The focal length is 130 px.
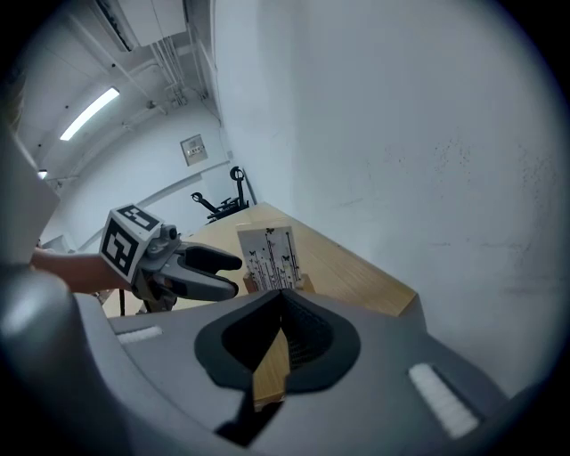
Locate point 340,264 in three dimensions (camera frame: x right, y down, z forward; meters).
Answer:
(0.114, 0.079, 0.248)

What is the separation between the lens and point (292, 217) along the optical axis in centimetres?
53.0

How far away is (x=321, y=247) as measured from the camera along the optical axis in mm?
313

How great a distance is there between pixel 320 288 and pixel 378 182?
191 millimetres

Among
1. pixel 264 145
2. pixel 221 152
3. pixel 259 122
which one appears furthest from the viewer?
pixel 221 152

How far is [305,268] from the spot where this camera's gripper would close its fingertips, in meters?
0.181

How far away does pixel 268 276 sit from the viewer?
0.191 m

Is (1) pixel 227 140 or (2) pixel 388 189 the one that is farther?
(1) pixel 227 140

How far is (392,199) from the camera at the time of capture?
14.1 centimetres

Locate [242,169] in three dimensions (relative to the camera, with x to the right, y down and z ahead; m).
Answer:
(-0.534, -0.726, 1.697)

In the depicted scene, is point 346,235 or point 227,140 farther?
point 227,140

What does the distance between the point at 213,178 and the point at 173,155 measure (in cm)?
102.2

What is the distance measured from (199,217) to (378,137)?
11.171 ft

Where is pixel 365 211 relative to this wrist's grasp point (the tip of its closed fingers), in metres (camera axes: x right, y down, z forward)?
(0.137, -0.073, 0.085)

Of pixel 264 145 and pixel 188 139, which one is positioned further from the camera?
pixel 188 139

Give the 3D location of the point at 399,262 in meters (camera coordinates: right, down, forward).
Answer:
(0.168, 0.055, 0.156)

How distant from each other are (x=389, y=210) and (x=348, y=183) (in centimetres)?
7.9

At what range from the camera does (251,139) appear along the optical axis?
679 millimetres

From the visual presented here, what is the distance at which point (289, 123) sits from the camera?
28.6 cm

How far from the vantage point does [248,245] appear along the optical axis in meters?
0.188

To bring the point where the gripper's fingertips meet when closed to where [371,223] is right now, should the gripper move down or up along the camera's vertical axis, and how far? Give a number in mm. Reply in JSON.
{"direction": "up", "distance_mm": 53}

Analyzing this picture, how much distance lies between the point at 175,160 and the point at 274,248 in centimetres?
332.3

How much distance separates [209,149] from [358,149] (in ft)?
10.273

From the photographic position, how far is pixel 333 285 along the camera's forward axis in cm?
21.5

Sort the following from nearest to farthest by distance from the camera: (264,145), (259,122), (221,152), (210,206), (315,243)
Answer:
(315,243) → (259,122) → (264,145) → (210,206) → (221,152)

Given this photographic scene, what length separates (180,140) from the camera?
213.1 centimetres

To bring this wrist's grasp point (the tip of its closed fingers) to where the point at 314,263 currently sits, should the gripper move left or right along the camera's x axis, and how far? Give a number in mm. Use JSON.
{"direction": "right", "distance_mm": 75}
